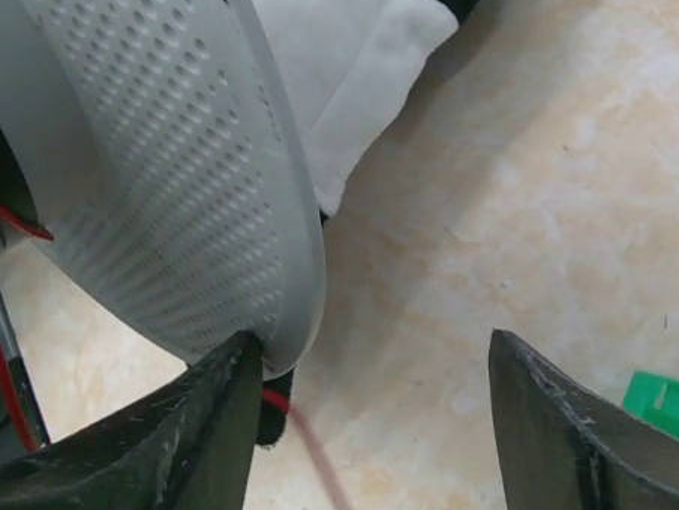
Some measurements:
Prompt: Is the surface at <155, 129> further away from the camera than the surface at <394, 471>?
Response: no

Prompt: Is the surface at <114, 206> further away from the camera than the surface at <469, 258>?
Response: no

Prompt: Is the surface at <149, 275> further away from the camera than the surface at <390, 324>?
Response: no

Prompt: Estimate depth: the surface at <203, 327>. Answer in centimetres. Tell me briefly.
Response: Looks like 15.7 cm.

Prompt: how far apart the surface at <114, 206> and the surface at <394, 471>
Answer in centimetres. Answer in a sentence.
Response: My estimate is 27.0 cm.

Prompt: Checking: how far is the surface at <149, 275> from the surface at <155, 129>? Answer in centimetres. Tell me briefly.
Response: About 5.0 cm apart.

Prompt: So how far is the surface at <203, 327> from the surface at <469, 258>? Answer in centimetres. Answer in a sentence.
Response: The distance is about 27.1 cm.

